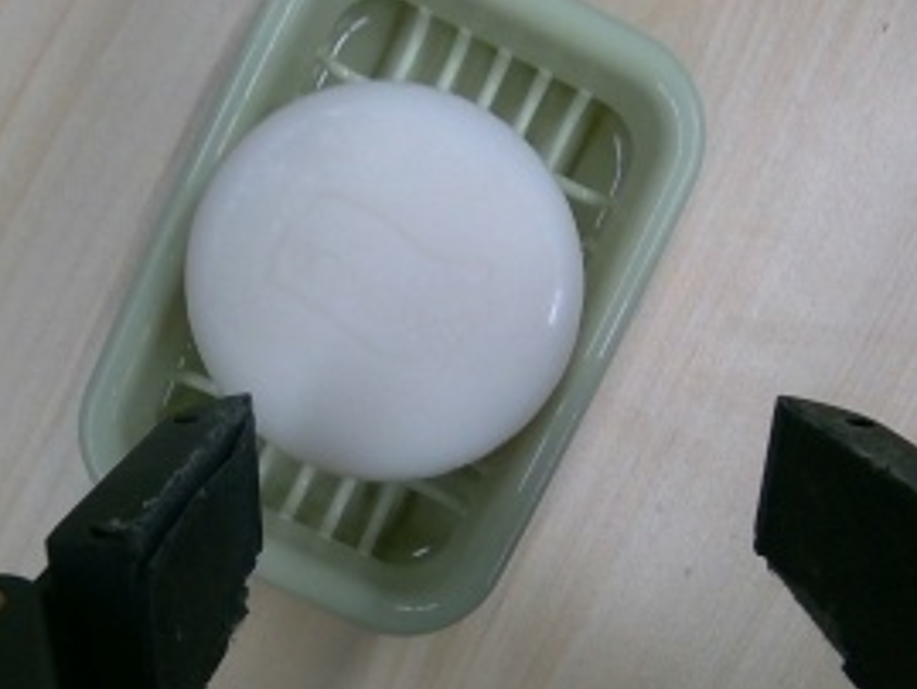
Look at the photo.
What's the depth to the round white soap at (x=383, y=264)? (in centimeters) about 11.5 cm
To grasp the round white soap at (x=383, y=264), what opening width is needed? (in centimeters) about 6.3 cm
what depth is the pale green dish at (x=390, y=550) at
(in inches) about 6.2 in
